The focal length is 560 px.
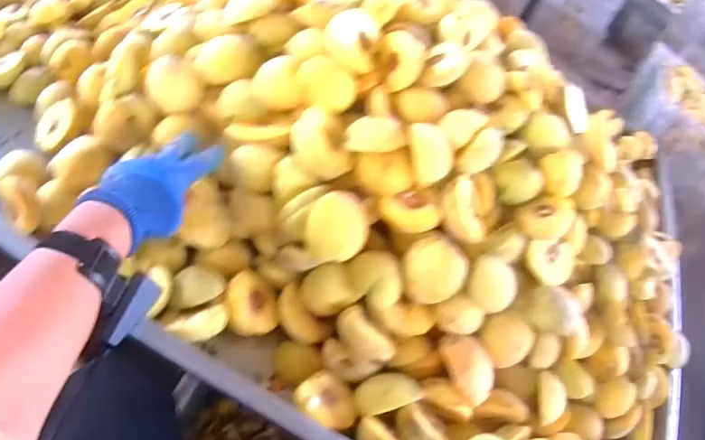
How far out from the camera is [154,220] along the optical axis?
0.470 m

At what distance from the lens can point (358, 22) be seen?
0.607m

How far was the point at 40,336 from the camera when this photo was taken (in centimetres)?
33.2

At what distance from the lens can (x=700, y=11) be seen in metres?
2.224

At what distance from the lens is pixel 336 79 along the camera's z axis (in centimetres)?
59.4

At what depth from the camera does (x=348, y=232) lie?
21.98 inches

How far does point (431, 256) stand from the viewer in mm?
574

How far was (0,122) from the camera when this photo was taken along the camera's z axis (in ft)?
2.223

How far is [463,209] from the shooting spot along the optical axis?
57.4cm
